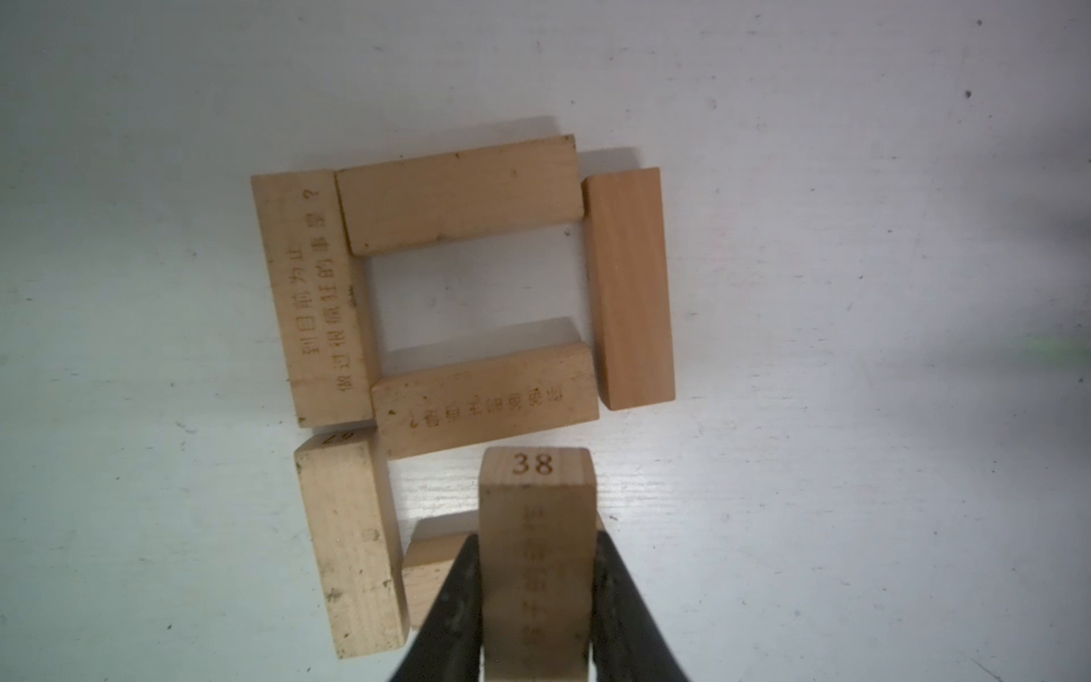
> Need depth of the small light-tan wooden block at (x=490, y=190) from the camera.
121 millimetres, roughly.
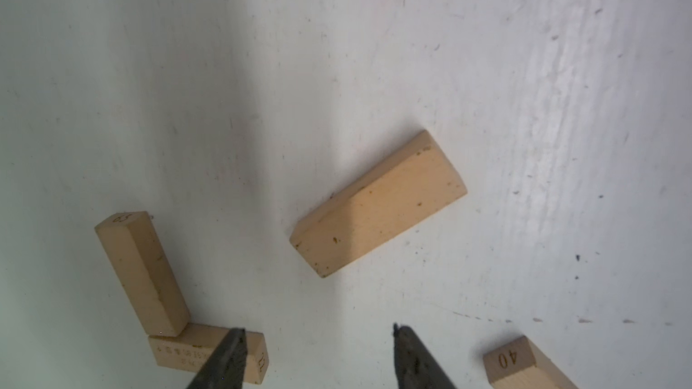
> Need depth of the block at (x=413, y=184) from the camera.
115 millimetres, roughly.
